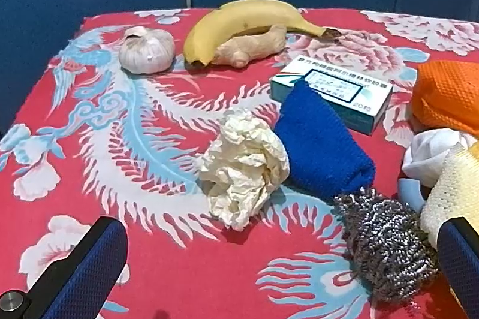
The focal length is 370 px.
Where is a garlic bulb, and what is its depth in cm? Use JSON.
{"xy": [146, 51], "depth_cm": 31.1}
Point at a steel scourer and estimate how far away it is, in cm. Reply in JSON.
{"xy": [385, 252], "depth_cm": 16.4}
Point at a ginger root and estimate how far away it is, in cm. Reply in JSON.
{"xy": [253, 51], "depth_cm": 34.2}
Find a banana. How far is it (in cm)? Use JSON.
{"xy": [247, 21], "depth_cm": 37.7}
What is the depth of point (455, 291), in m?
0.091
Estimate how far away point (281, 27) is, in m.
0.378
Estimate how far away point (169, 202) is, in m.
0.221
